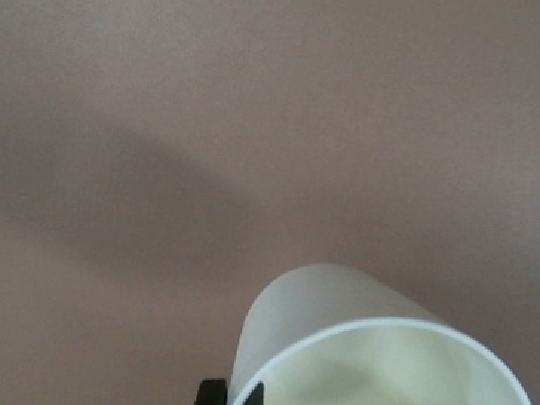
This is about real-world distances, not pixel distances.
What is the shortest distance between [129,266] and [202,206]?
52mm

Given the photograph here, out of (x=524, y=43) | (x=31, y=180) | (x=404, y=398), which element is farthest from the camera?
(x=31, y=180)

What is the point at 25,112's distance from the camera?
0.296 meters

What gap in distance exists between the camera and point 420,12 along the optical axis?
281 mm

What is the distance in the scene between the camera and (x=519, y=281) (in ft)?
0.992

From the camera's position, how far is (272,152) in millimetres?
295

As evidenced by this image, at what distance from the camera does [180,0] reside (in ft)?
0.932

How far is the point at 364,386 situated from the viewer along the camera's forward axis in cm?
22.3

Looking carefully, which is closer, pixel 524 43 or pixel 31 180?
pixel 524 43

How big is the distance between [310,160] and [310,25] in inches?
2.61

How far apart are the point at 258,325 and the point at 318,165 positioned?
0.451 feet

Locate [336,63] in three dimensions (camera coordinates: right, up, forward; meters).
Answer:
(0.033, 0.069, 0.287)

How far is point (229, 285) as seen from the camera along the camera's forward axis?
1.010 feet

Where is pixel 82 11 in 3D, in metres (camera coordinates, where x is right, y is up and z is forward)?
(-0.093, 0.095, 0.287)

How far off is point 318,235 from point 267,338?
15.4 centimetres

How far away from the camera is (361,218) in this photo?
30.0 cm

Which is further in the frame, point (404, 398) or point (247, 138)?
point (247, 138)

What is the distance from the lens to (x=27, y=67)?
11.50 inches

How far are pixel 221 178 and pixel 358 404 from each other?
134 millimetres

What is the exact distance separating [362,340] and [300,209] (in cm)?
8.7

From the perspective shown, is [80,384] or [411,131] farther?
[80,384]

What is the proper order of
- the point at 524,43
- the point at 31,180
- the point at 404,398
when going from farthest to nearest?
the point at 31,180 > the point at 524,43 > the point at 404,398

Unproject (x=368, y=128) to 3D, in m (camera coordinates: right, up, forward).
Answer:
(0.050, 0.037, 0.291)
